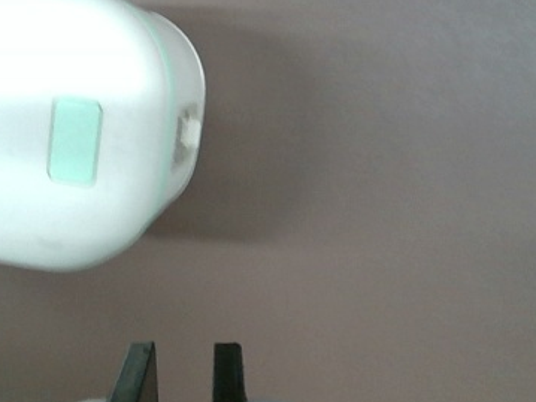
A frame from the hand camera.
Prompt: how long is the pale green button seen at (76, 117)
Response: ~5 centimeters.

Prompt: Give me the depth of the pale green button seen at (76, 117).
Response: ~30 centimeters.

